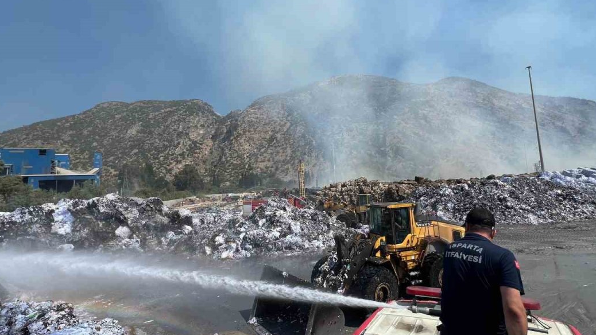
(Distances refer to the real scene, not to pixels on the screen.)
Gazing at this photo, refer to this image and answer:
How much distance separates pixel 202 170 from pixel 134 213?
48461 millimetres

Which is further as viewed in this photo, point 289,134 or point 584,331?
point 289,134

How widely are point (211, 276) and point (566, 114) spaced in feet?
282

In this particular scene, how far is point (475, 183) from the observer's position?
2085 centimetres

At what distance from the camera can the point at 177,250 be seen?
45.5 feet

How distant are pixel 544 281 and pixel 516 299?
25.4ft

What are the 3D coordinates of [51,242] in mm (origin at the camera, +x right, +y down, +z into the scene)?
(-9123, 2766, 13774)

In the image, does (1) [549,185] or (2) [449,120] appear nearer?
(1) [549,185]

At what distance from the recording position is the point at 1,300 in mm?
7029

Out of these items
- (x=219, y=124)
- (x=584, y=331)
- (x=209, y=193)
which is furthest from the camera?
(x=219, y=124)

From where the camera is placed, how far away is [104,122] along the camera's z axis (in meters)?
68.1

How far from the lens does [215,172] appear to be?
6149 cm

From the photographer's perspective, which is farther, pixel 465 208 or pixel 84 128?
pixel 84 128

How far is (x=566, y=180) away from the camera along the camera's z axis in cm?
2415

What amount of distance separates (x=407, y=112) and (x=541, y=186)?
49173 millimetres

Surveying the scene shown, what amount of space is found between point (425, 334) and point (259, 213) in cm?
1336

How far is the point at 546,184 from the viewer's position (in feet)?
67.5

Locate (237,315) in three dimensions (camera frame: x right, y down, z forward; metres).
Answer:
(-1.10, 2.76, 6.70)

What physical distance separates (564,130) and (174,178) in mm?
69303

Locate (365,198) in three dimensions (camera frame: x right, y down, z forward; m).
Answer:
(3.66, 1.68, 18.61)

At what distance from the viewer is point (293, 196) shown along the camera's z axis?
85.1ft

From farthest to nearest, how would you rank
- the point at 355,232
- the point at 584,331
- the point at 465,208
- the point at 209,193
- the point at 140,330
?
the point at 209,193
the point at 465,208
the point at 355,232
the point at 140,330
the point at 584,331

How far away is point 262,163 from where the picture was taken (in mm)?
62001
